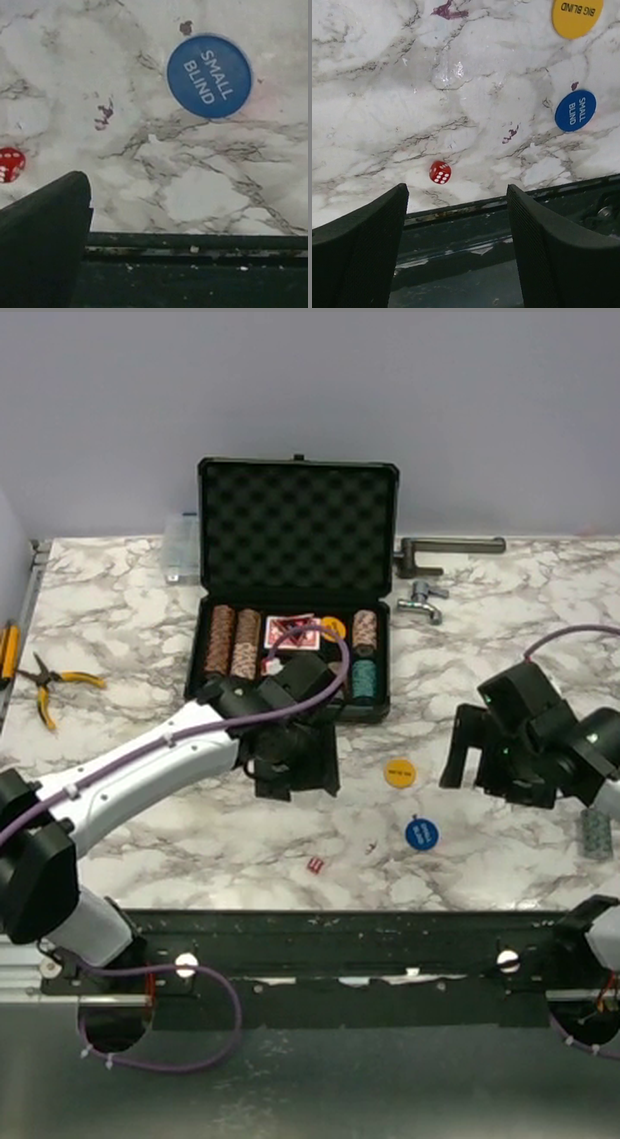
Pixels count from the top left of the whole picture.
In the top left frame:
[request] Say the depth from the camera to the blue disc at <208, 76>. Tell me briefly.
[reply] The blue disc at <208, 76> sits about 27.7 cm away.
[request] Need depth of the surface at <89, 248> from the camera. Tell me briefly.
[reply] I'd say 39.3 cm.
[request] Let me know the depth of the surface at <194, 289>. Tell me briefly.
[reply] Looks like 37.1 cm.
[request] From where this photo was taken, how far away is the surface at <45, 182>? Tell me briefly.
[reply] 37.3 cm, roughly.
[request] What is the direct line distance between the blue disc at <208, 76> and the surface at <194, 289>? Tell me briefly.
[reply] Roughly 17.0 cm in a straight line.
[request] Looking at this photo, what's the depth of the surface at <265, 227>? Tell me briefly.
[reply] 31.8 cm from the camera.
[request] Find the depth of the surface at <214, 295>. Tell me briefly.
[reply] That's 36.6 cm.
